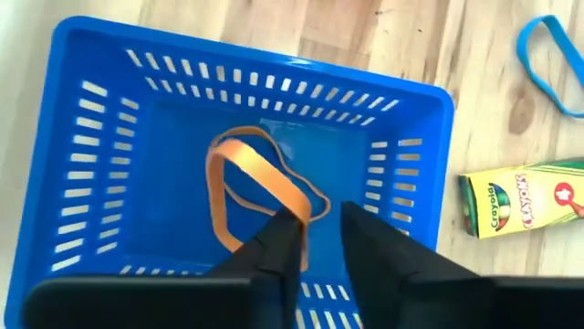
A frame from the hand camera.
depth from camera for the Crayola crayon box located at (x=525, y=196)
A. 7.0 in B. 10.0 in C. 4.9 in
A
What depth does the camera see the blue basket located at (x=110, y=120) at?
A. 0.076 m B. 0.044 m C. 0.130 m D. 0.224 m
C
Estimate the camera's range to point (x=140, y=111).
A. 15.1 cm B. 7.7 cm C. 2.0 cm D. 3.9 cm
A
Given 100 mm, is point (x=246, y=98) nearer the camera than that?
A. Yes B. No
B
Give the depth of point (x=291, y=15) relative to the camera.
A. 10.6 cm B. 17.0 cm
B
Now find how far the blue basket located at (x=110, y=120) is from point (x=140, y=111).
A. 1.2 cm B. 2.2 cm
B
